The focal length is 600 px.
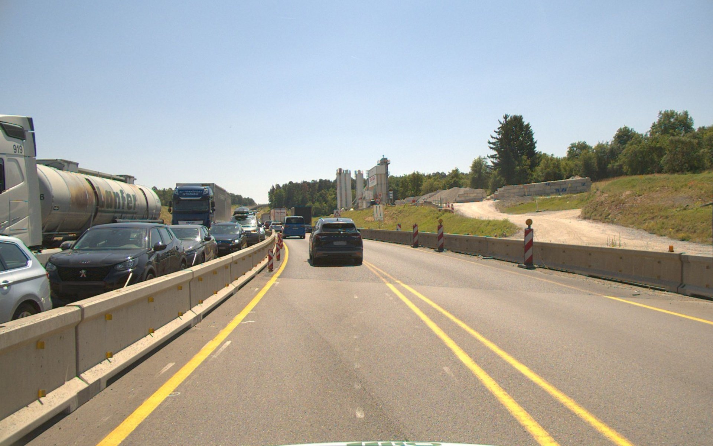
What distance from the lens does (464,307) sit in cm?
1079

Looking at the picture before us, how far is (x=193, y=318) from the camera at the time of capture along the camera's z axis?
29.5ft

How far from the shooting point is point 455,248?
91.3ft

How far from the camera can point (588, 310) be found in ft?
33.3

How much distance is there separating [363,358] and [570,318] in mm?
4055

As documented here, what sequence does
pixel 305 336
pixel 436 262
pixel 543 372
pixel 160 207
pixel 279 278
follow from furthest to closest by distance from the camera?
pixel 160 207, pixel 436 262, pixel 279 278, pixel 305 336, pixel 543 372

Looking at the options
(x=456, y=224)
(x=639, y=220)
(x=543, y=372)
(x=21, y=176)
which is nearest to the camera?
(x=543, y=372)

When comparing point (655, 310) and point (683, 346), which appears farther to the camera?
point (655, 310)

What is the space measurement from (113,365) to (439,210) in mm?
73107

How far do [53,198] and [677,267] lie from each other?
1503 centimetres

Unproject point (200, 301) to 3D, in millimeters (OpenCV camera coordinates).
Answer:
(-2582, 1253, 9585)

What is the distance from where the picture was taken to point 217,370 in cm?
638

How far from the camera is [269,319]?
964cm

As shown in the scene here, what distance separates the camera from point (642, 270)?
45.2ft

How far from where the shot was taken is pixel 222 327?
29.5ft

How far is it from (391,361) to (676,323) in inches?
186

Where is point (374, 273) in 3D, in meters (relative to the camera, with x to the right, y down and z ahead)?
(0.36, 1.53, 17.92)

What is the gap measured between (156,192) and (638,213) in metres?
35.0

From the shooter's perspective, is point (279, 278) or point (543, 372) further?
point (279, 278)

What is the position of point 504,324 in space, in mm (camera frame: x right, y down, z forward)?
(2114, 1482, 8888)

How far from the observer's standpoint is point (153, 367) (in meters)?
6.55

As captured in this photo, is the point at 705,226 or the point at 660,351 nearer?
the point at 660,351

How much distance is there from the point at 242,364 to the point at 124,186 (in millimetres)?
17396
